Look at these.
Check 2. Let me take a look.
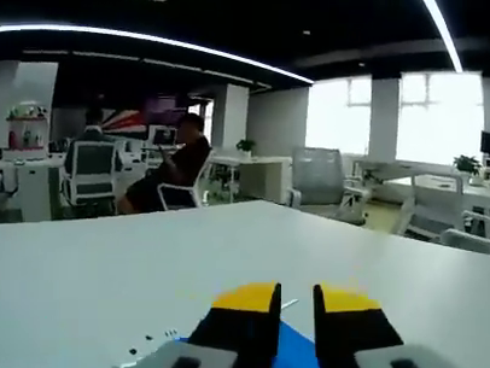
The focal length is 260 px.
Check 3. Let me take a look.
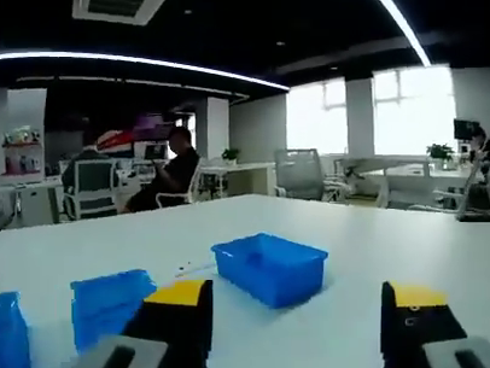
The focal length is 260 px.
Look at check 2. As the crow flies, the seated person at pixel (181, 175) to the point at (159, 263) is 1.66 m.
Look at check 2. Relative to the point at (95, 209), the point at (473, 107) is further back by 0.62 m.
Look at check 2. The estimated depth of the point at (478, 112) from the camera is 2.74 m.
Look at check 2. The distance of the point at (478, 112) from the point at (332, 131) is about 2.99 m.
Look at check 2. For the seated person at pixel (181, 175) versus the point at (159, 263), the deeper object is the seated person at pixel (181, 175).
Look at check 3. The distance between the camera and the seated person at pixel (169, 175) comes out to 2.36 m.
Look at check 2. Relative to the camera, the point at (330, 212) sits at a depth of 2.00 m.
